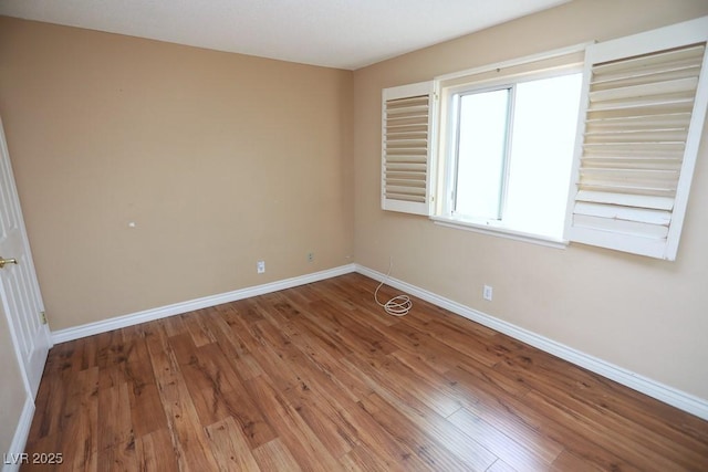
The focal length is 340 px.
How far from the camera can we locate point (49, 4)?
207cm

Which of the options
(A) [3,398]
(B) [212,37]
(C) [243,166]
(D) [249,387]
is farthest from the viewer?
(C) [243,166]

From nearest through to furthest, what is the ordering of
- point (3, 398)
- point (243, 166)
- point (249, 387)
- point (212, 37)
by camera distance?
point (3, 398)
point (249, 387)
point (212, 37)
point (243, 166)

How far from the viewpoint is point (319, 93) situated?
12.0 ft

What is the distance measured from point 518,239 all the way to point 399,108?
1657 mm

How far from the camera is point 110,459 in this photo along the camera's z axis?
1655mm

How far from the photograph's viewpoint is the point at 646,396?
205cm

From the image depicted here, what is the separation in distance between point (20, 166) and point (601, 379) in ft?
13.8

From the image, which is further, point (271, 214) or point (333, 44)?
point (271, 214)

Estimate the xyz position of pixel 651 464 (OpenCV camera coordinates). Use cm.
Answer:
(142, 109, 161)

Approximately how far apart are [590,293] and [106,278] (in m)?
3.65

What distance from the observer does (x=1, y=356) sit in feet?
5.27

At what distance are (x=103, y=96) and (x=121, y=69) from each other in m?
0.25

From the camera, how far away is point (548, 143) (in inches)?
97.2

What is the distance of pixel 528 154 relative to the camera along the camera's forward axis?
260 centimetres

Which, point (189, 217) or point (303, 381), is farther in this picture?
point (189, 217)

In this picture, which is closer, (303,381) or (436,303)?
(303,381)

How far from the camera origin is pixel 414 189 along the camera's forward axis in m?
3.31

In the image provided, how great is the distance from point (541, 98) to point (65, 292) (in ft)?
12.8

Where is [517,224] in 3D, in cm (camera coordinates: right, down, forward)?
(131, -9, 272)

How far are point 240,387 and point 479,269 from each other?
2.06 metres

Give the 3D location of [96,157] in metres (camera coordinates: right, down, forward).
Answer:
(-1.99, -0.61, 2.62)

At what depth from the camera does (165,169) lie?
9.54 feet
